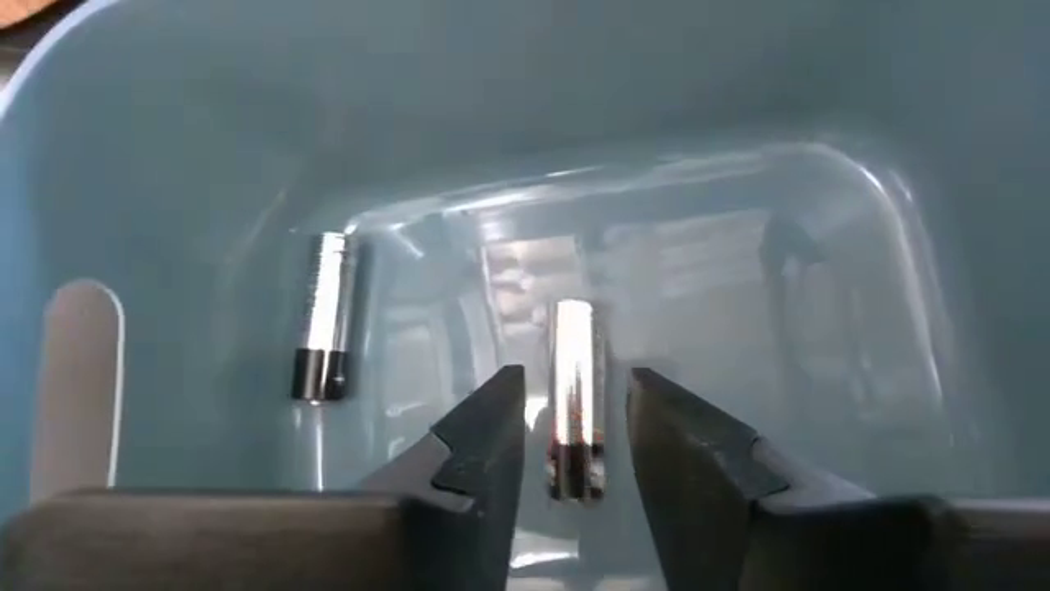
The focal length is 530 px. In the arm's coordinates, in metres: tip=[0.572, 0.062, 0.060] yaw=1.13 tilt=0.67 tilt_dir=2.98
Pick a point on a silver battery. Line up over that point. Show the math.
Silver battery: at (571, 394)
Where the gripper would land: (582, 396)
Gap right in the picture ≈ -0.001 m
Gap up in the picture ≈ 0.000 m
Picture right, in the arm's axes = (cos(yaw), sin(yaw)) = (cos(1.13), sin(1.13)) = (0.427, 0.904)
Picture up, in the arm's axes = (-sin(yaw), cos(yaw)) = (-0.904, 0.427)
Move = gap right × picture right + gap up × picture up = -0.001 × (0.427, 0.904) + 0.000 × (-0.904, 0.427) = (0.000, -0.001) m
Goal = tip + move = (0.572, 0.062) + (0.000, -0.001) = (0.572, 0.061) m
Length of the move = √(0.000² + (-0.001)²) = 0.001 m
Lined up to begin with (within 0.02 m)? 0.001 < 0.02, so yes
